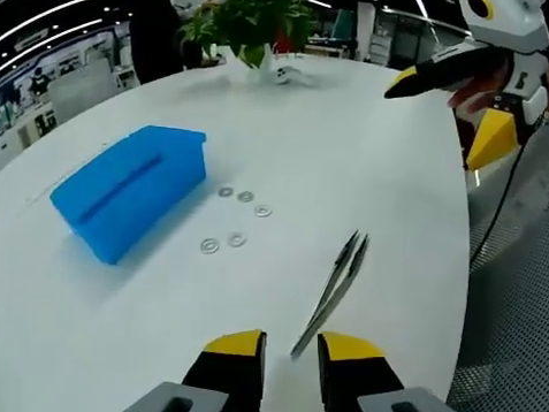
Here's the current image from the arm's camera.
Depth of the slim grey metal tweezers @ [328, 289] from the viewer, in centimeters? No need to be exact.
I'd say 17 cm.
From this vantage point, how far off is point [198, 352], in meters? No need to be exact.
It's roughly 0.13 m from the lens.
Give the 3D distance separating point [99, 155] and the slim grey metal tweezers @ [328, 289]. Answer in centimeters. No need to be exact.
approx 29 cm
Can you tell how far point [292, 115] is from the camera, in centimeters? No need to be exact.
I'd say 44 cm.
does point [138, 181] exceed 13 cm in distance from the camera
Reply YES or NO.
YES
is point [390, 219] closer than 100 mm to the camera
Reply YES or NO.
NO
